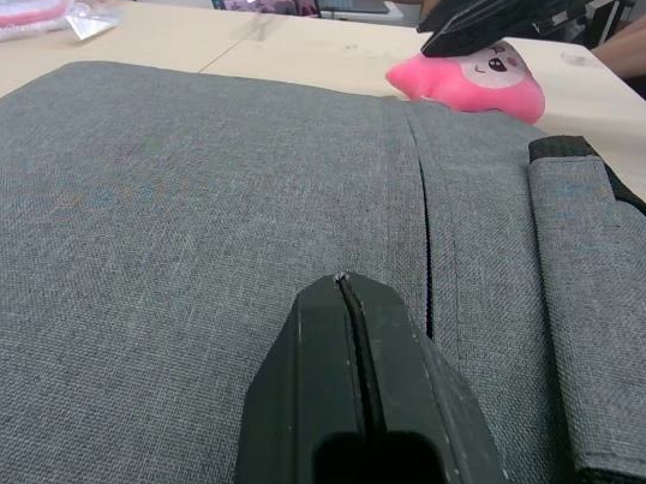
1. How far into the scene is the point at x=530, y=256, counting from the camera (centimetres)?
12.5
2. Which is further into the scene, the point at x=289, y=223 or the point at x=496, y=95?
point at x=496, y=95
3. how much behind the point at x=10, y=431 is the point at x=477, y=244
I need it in centimetres.
4.8
4. Need the closer of the point at x=494, y=221 and the point at x=250, y=294 to the camera.
point at x=250, y=294
5. dist the point at x=530, y=256 to the point at x=477, y=244 (centimetres)?
1.4
